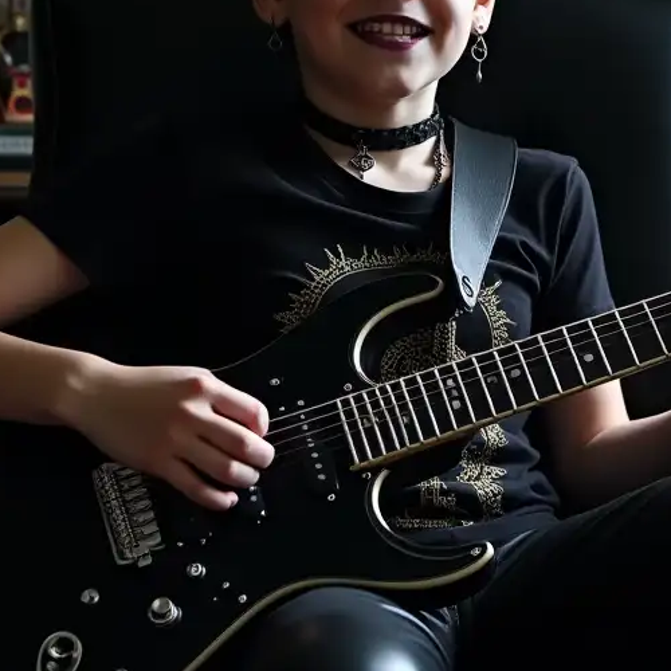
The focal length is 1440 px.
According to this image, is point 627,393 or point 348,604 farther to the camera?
point 627,393

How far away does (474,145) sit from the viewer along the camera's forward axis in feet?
3.82

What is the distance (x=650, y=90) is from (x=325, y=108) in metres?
0.38

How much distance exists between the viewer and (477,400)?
3.21 ft

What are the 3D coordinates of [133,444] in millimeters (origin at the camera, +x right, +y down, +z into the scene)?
(-129, 70, 939)

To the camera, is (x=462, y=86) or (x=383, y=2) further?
(x=462, y=86)

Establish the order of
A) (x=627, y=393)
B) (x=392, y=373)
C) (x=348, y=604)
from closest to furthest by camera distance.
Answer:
(x=348, y=604) → (x=392, y=373) → (x=627, y=393)

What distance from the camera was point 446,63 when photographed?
1138 mm

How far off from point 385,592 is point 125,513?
175 mm

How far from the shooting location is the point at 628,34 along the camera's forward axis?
1390 mm

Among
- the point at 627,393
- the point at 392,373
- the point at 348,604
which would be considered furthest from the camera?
the point at 627,393

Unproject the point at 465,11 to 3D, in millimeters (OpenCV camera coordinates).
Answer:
(100, -250, 1115)

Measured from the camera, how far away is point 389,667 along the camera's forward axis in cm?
78

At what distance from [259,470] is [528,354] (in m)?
0.20

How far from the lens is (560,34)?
4.53ft

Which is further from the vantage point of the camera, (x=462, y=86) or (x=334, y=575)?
(x=462, y=86)

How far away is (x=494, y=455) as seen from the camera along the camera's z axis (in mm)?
1089

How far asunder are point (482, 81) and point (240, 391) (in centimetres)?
52

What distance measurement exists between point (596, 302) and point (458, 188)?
0.56ft

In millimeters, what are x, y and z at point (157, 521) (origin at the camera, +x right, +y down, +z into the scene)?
(-111, 117, 917)

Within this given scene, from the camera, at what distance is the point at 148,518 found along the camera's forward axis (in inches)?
36.2

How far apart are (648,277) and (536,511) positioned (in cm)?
35

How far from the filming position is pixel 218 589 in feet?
2.89
